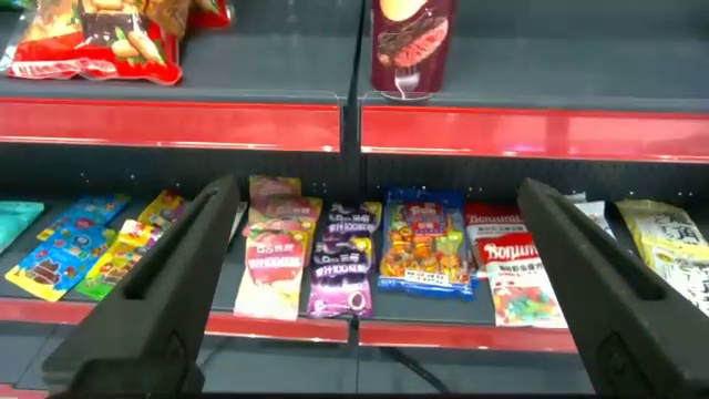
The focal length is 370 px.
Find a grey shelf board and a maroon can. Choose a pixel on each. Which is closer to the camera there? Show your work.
Grey shelf board: pixel (277, 59), depth ≈ 37.0 cm
Maroon can: pixel (412, 22), depth ≈ 26.4 cm
Comparison: 26.4 < 37.0
Answer: maroon can
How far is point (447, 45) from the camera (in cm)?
28.1
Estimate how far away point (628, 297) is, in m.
0.079
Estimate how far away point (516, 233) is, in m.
0.687
